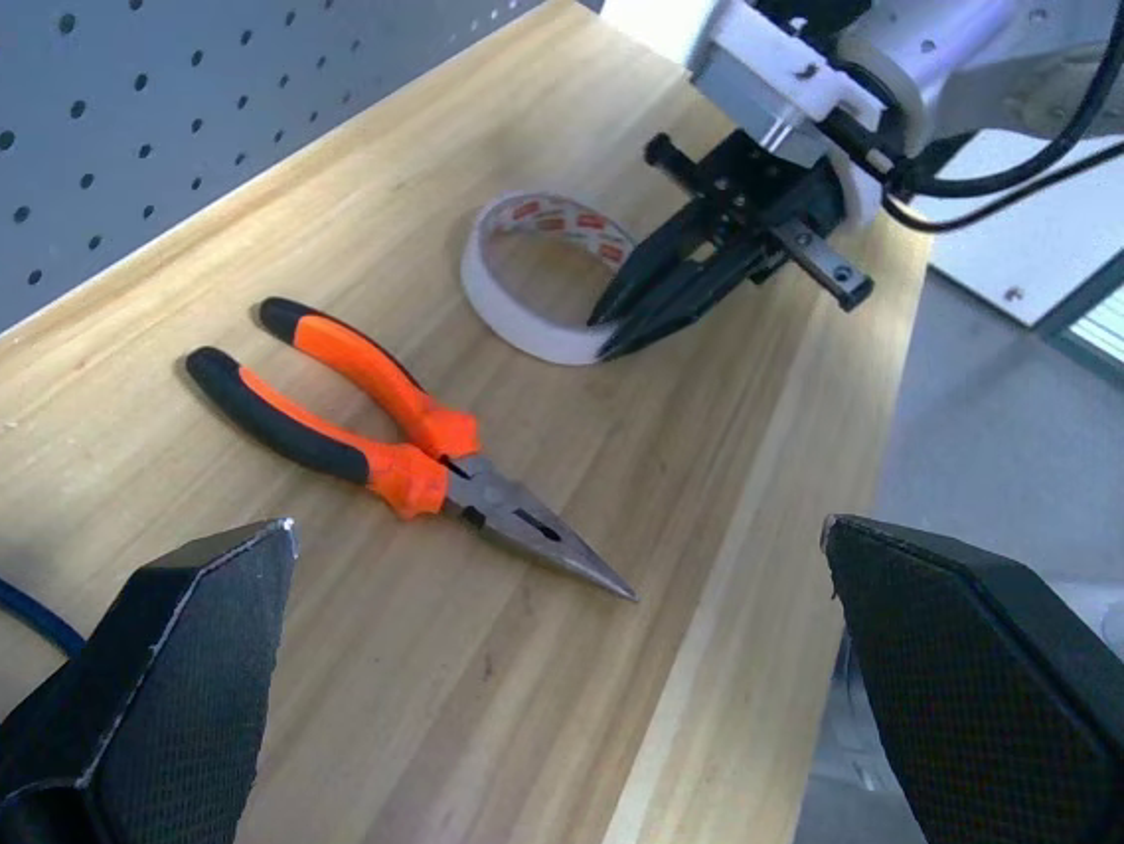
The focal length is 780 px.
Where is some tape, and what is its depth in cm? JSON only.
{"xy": [528, 212], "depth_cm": 35.2}
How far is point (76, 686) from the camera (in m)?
0.063
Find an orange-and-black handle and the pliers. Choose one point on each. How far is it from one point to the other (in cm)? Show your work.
Orange-and-black handle: pixel (445, 433), depth ≈ 26.0 cm
Pliers: pixel (437, 473), depth ≈ 25.1 cm
Offset across the image ≈ 1.3 cm
Depth offset = 26.0 − 25.1 = 0.9 cm
Distance = √(offset across the image² + depth offset²) = √(1.3² + 0.9²) = 1.6 cm
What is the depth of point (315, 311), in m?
0.277
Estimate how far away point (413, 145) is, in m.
0.368
